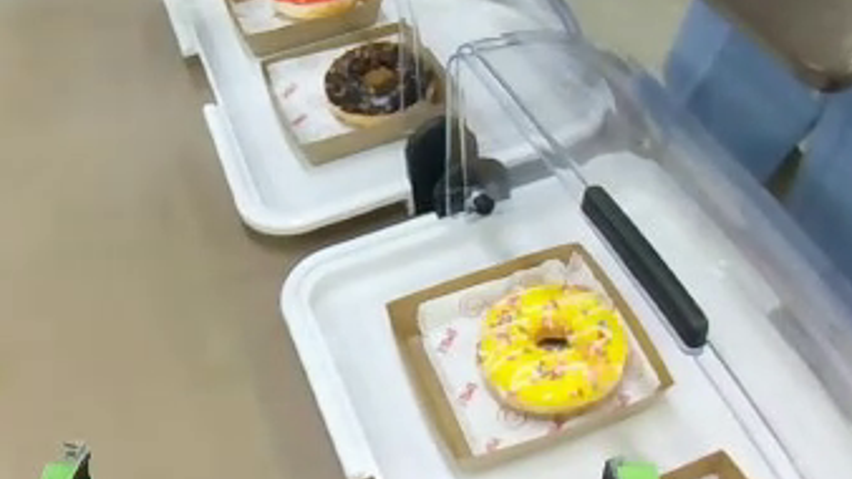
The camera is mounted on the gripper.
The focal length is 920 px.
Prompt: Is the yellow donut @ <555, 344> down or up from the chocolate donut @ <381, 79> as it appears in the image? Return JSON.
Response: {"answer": "down"}

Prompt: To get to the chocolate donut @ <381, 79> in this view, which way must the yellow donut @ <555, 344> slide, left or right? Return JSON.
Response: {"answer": "left"}

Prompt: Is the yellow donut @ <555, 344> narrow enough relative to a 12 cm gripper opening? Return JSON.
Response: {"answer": true}

